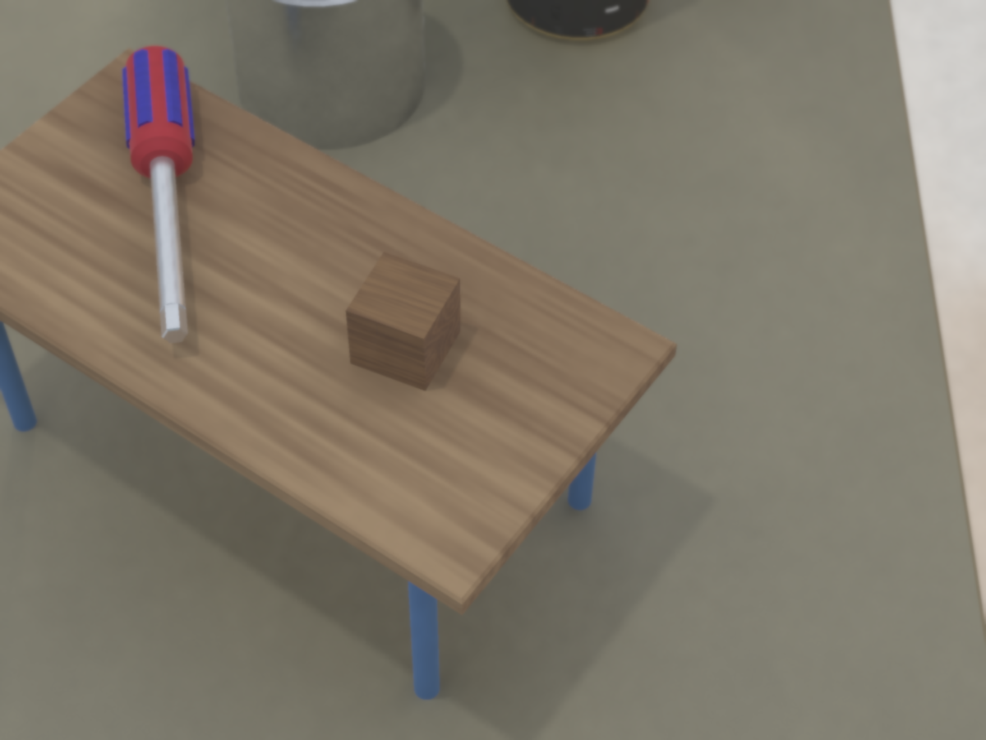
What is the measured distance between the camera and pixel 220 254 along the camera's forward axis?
548 mm

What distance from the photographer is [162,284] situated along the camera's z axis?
0.522 m

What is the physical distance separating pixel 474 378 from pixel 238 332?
0.248 feet

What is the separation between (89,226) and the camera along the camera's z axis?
1.820ft

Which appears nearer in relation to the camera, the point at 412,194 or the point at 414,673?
the point at 414,673

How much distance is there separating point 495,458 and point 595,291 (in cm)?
17.9

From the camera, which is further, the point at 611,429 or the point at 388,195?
the point at 388,195

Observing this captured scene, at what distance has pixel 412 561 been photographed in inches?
18.87

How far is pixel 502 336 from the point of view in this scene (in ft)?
1.735

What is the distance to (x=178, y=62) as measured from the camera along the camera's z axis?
1.900ft

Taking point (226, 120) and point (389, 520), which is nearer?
point (389, 520)

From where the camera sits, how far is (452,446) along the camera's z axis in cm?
50.3

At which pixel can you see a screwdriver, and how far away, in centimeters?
(162, 163), 55.2 centimeters

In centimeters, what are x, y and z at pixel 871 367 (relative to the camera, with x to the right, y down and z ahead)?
(14.3, -0.1, 64.5)

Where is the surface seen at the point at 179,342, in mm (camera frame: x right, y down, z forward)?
(-97, -9, 526)

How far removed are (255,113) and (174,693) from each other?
26.4 cm

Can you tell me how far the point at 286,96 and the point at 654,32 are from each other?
0.174 meters

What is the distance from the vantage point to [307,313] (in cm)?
53.4
